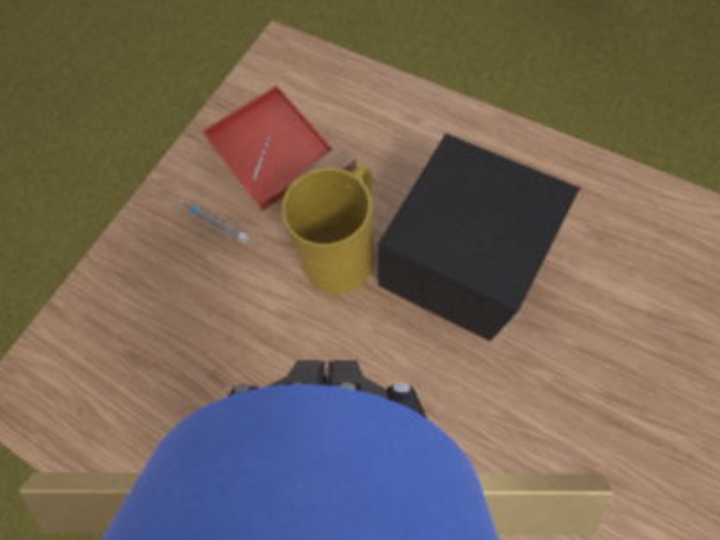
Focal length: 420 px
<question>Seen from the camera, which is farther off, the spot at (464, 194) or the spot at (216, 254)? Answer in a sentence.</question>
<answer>Checking the spot at (464, 194) against the spot at (216, 254), the farther from the camera turns out to be the spot at (216, 254).</answer>
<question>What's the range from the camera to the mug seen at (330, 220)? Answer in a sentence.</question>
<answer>The mug seen at (330, 220) lies at roughly 483 millimetres from the camera.</answer>
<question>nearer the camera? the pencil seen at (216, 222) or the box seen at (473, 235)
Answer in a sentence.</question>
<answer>Between the pencil seen at (216, 222) and the box seen at (473, 235), the lens is nearest to the box.</answer>
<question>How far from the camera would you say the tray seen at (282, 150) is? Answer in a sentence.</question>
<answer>From the viewpoint of this photo, the tray seen at (282, 150) is 557 millimetres away.</answer>
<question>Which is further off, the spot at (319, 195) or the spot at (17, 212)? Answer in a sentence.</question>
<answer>Seen from the camera, of the spot at (319, 195) and the spot at (17, 212) the further one is the spot at (17, 212).</answer>
